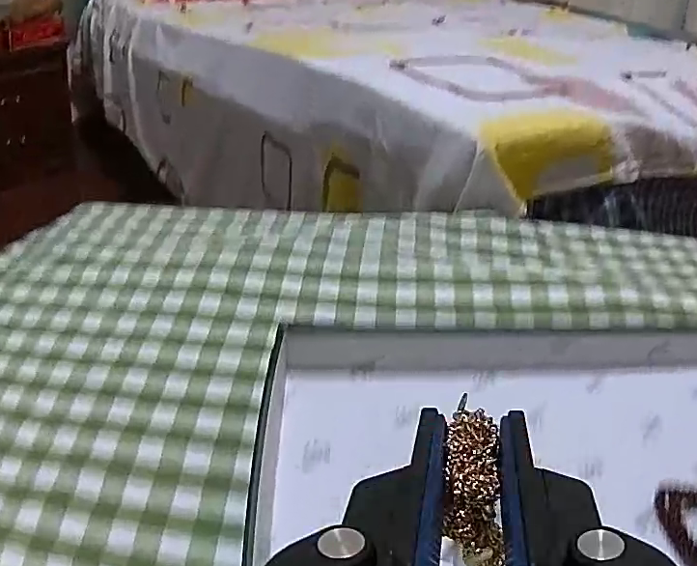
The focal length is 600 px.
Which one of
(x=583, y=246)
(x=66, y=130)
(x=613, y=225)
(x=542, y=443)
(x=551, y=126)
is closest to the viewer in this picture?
(x=542, y=443)

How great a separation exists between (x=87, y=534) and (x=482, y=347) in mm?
256

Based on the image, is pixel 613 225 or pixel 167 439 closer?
pixel 167 439

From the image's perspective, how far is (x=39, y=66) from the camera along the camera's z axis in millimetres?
1748

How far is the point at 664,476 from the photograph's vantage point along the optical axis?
0.287 meters

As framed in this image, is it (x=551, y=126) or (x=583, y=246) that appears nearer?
(x=583, y=246)

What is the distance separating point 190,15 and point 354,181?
3.248ft

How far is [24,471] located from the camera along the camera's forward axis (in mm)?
293

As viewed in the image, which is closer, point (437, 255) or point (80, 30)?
point (437, 255)

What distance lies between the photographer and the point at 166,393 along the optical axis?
35.5 centimetres

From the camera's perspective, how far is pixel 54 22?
5.788 ft

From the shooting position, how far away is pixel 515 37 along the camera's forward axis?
4.103ft

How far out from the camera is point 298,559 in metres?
0.071

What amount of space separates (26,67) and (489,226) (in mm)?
1844

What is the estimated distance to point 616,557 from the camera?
65 mm

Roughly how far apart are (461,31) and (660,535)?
1.190 m

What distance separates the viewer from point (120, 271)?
47.0 centimetres

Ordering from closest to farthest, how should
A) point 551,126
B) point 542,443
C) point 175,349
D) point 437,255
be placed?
point 542,443 → point 175,349 → point 437,255 → point 551,126

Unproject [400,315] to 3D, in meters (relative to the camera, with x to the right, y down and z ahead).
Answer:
(0.037, 0.023, 0.425)

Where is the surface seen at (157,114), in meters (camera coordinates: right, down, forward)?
(-0.485, -0.407, 1.385)

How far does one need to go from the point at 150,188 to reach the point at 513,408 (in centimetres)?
169.9

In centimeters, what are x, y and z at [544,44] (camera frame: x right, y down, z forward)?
(41.3, -52.7, 118.2)

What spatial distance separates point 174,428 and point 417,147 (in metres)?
0.434
